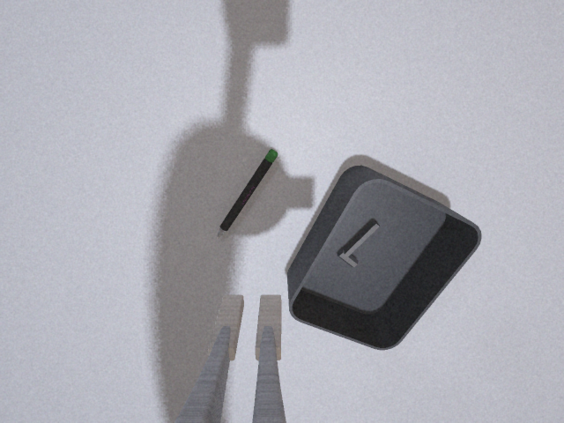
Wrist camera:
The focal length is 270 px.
[INFO] the tray @ (385, 260) / the hex key @ (356, 243) distance: 36 millimetres
[INFO] measured distance the pen @ (248, 191) to the spot at pixel (362, 403): 275 millimetres
[INFO] measured depth of the tray @ (385, 260): 234 millimetres
[INFO] the hex key @ (356, 243) vs the spot at pixel (362, 403) closest: the hex key @ (356, 243)
[INFO] the pen @ (248, 191) camera depth: 205 millimetres
[INFO] proximity winner the spot at pixel (100, 45) vs the spot at pixel (131, 187): the spot at pixel (100, 45)
